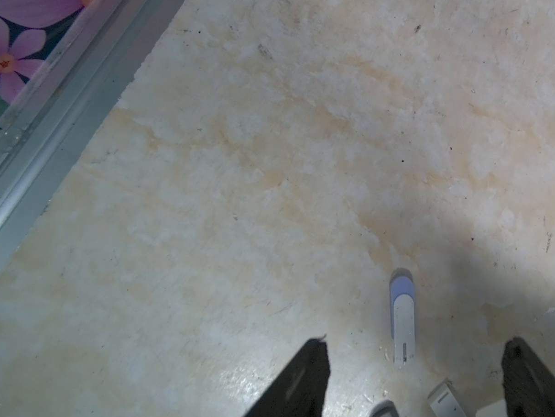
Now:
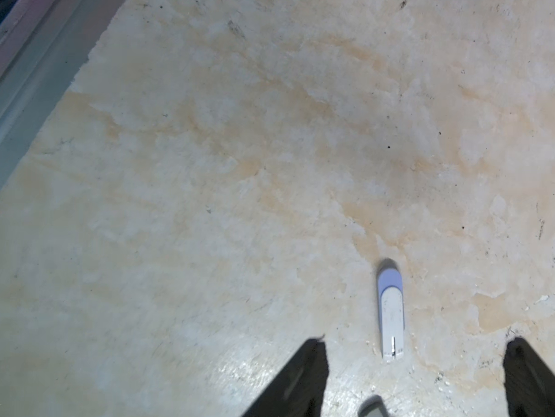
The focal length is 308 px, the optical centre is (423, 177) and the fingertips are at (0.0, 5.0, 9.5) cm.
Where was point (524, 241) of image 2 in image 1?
[531, 254]
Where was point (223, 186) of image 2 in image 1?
[249, 195]
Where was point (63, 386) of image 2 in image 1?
[99, 379]
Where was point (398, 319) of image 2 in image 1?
[410, 326]
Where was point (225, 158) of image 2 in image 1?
[251, 170]
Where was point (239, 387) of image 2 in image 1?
[258, 387]
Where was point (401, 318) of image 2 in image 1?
[412, 325]
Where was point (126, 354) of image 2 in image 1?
[156, 351]
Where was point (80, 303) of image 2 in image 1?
[117, 302]
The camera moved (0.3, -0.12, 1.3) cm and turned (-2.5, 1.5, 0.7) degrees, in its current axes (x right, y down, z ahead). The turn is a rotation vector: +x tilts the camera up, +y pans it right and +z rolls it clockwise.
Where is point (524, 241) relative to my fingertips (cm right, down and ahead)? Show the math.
In image 1: (531, 254)
Lens distortion: small
Without the rotation = (531, 254) rotated by (2.5, -1.5, -0.7) degrees = (522, 238)
Parallax in y = 238 - 241 = -3 px, too small to triangulate
Depth ≈ 26.0 cm
Right of the camera ≈ 8.5 cm
Down from the camera ≈ 5.1 cm
From the fingertips = (right, down, depth) - fingertips = (8.5, 5.1, 26.0) - (0.0, 5.0, 9.5) = (8.5, 0.1, 16.5) cm
Would the fingertips close on that exact spot? no
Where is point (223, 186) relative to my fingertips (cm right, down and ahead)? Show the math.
In image 1: (249, 195)
Lens distortion: small
Without the rotation = (249, 195) rotated by (2.5, -1.5, -0.7) degrees = (239, 184)
Parallax in x = 239 - 223 = 16 px
Pixels from centre = 239 - 423 = -184 px
Depth = (focal length * move right - pixels from centre * move ahead) / parallax = (308 * 0.3 - (-184) * 1.3) / 16 = (92.4 - (-239.2)) / 16 = 331.6 / 16 = 20.7 cm
Right of the camera = (x - centre x) * depth / focal length = (223 - 423) * 20.7 / 308 = -13.4 cm
Down from the camera = (y - centre y) * depth / focal length = (186 - 177) * 20.7 / 308 = 0.6 cm
From the fingertips = (right, down, depth) - fingertips = (-13.4, 0.6, 20.7) - (0.0, 5.0, 9.5) = (-13.4, -4.4, 11.2) cm
Would the fingertips close on that exact spot? no
